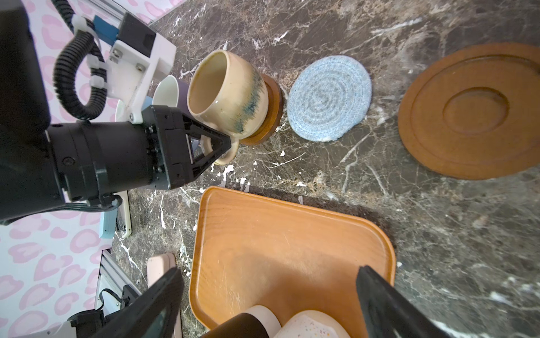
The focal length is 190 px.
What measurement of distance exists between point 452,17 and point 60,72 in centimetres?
33.7

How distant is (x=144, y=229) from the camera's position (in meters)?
0.497

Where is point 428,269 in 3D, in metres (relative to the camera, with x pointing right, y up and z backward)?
(0.152, -0.088, -0.179)

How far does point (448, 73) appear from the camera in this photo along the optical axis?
0.578 ft

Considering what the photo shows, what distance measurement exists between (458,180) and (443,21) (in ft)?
0.488

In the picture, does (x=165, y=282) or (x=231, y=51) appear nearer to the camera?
(x=165, y=282)

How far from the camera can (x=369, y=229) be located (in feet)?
0.670

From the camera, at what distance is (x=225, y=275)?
0.318 m

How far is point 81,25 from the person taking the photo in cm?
14.3

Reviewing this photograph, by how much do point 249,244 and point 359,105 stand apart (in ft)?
0.779

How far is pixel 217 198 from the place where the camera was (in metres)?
0.347

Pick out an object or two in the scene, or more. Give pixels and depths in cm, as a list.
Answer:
- cream mug (231, 96): 21.4 cm
- grey-blue coaster (328, 102): 24.1 cm
- brown coaster (473, 111): 16.6 cm

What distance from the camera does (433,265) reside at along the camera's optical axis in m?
0.177

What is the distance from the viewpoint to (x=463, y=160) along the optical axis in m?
0.165

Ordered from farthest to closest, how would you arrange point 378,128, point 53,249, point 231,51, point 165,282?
point 53,249, point 231,51, point 378,128, point 165,282

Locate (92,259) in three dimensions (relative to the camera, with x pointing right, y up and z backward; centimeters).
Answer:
(-59.1, -28.1, -63.5)

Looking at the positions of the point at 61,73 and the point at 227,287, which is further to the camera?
the point at 227,287

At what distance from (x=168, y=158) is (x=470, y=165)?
258mm
